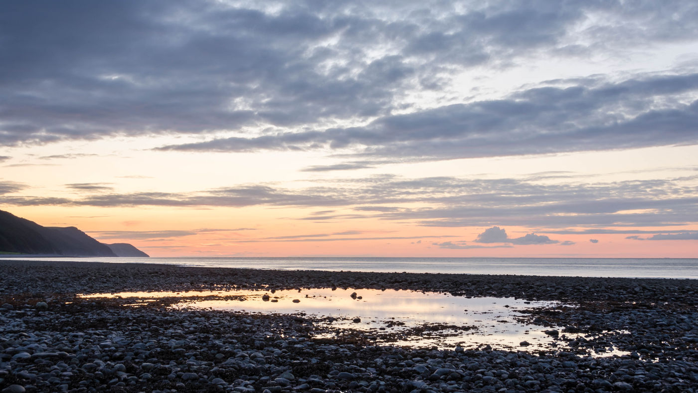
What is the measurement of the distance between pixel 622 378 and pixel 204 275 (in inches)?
1522

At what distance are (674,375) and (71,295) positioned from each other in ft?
81.1

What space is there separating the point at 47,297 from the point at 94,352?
13.5 m

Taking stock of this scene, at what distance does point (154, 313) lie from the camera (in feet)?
57.3

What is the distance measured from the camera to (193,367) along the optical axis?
9891 millimetres

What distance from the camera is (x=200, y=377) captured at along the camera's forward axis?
363 inches

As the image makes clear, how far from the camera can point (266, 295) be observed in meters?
25.8

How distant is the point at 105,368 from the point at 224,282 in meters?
27.1

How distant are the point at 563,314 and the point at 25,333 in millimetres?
18543

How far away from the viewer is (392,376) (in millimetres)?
9633

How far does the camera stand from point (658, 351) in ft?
39.1

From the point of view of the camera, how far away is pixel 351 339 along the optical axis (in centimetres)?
1344

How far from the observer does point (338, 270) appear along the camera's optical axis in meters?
66.6

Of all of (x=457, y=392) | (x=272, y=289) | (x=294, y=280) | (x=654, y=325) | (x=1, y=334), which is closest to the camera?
(x=457, y=392)

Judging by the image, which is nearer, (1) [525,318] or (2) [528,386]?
(2) [528,386]

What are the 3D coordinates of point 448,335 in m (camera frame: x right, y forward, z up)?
(3.15, 14.41, -4.40)

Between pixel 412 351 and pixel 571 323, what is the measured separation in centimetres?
801

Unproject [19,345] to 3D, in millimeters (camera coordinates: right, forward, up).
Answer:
(-7878, 10883, -3560)

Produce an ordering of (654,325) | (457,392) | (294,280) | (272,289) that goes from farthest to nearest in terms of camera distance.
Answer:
(294,280) > (272,289) > (654,325) > (457,392)

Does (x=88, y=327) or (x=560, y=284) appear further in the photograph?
(x=560, y=284)

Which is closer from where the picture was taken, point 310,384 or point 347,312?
point 310,384

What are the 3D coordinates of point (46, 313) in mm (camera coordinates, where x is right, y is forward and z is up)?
(-10851, 16297, -4189)

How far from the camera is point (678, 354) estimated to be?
11.4 m
